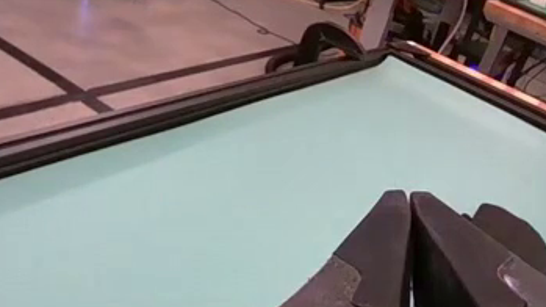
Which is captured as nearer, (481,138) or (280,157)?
(280,157)

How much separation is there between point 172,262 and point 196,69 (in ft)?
7.981

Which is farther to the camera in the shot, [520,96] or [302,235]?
[520,96]

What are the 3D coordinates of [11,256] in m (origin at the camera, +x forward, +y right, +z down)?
(0.309, -0.141, 0.056)

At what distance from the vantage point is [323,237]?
1.265ft

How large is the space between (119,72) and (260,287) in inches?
90.00

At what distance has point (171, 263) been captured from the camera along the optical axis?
1.083ft

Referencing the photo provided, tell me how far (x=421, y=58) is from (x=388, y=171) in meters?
0.403

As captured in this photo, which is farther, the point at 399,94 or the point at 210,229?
the point at 399,94

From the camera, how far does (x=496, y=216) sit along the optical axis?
1.495 feet

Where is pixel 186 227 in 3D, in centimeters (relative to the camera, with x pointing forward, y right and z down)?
(36.1, -5.6, 5.0)

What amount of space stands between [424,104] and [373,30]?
1700mm

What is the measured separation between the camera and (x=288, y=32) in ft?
11.343

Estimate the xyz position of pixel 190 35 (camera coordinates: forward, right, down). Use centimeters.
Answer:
(308.3, -47.4, -70.0)

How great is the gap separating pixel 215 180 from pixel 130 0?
3.219 metres

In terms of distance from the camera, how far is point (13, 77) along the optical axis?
2.191 metres

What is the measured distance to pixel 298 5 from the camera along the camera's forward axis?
13.320 ft

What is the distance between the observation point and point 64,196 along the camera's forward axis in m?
0.360

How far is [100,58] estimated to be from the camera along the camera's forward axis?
8.357ft

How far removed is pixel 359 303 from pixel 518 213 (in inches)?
19.25

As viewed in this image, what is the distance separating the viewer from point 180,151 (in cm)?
44.1

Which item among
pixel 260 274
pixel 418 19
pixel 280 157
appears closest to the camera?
pixel 260 274

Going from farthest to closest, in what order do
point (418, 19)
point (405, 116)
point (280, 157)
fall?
point (418, 19)
point (405, 116)
point (280, 157)
